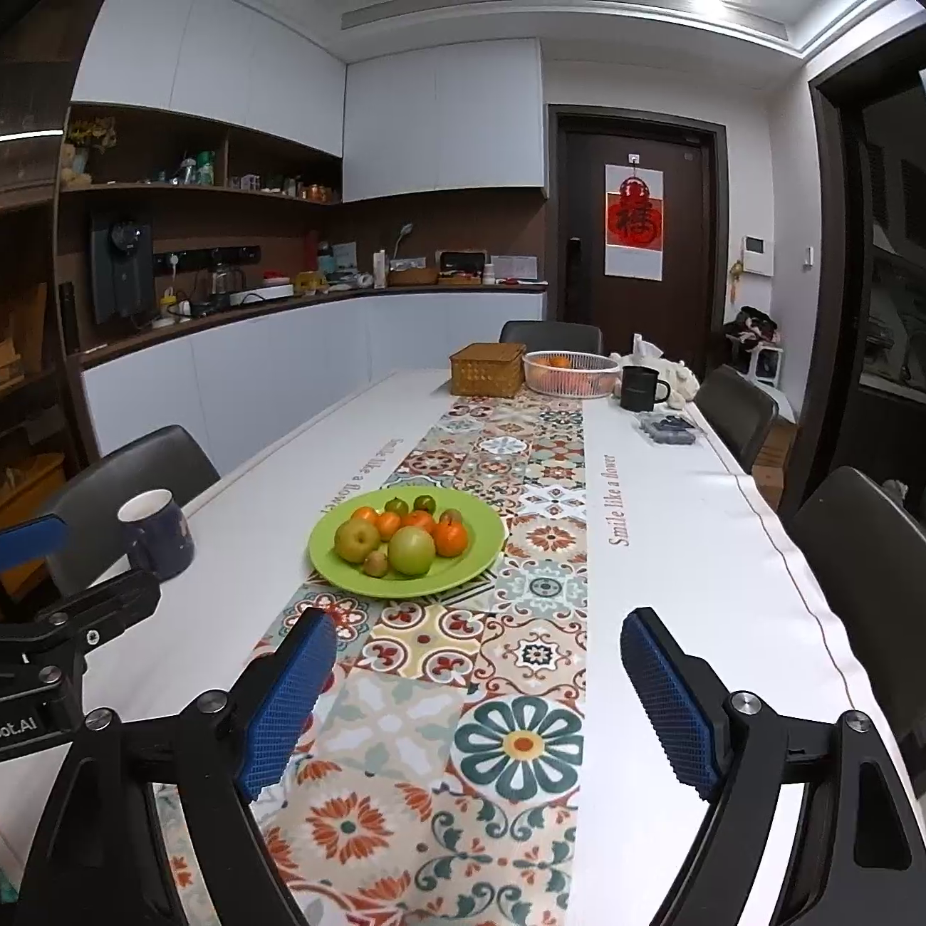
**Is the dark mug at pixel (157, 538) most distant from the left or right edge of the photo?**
Right.

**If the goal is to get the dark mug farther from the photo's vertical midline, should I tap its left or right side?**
Right.

